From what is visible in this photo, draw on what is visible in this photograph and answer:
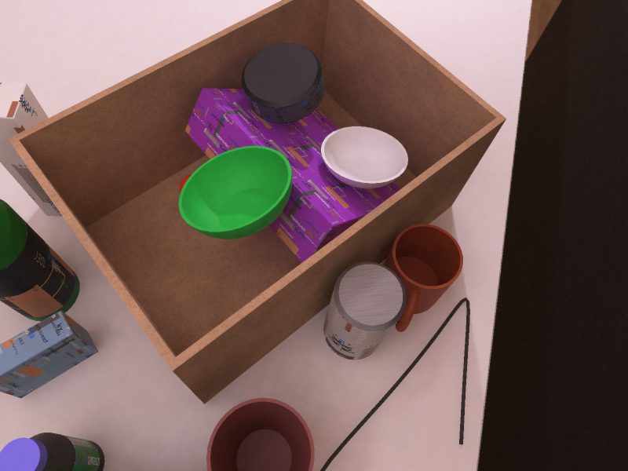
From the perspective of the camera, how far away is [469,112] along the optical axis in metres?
0.503

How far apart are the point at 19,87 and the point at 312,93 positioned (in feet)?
0.887

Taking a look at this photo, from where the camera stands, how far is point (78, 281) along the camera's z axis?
552 mm

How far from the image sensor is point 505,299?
125.2 cm

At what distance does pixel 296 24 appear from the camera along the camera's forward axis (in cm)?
56.9

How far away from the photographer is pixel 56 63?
0.694 m

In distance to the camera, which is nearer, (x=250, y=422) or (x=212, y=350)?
(x=212, y=350)

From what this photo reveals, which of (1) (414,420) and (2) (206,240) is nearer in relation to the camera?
(1) (414,420)

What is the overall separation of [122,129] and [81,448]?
0.304 meters

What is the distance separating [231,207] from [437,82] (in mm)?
251

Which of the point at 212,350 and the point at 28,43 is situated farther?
the point at 28,43

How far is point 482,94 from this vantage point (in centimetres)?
72.0

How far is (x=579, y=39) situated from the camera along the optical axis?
1.251 meters

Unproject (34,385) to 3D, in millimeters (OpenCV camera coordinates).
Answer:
(-280, 150, 490)

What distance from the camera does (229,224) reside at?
1.512 ft

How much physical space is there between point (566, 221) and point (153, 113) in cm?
86.9

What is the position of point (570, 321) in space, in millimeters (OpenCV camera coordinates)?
(466, 156, 893)
